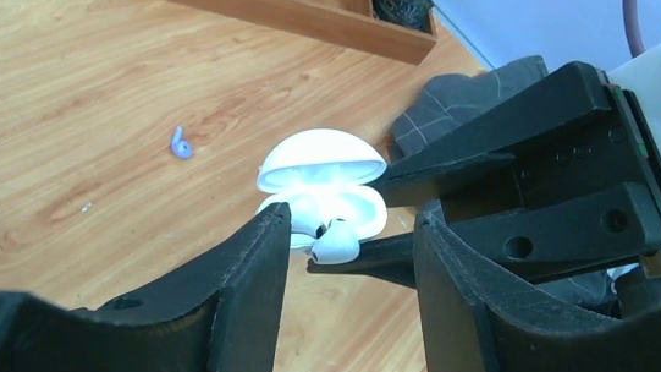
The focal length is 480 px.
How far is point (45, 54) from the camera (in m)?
0.42
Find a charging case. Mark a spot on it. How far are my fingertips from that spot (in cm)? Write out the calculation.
Where the fingertips would meet: at (348, 219), depth ≈ 14.9 cm
Charging case: at (323, 164), depth ≈ 16.4 cm
Forward = object depth - fingertip depth = 16.4 - 14.9 = 1.5 cm
Right of the fingertips ≈ -0.9 cm
Down from the fingertips ≈ -1.7 cm
Total distance = √(forward² + right² + down²) = √(1.5² + (-0.9)² + (-1.7)²) = 2.4 cm
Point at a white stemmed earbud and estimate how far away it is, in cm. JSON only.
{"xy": [336, 246], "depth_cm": 17.2}
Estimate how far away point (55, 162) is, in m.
0.38
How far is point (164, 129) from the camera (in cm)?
43.7
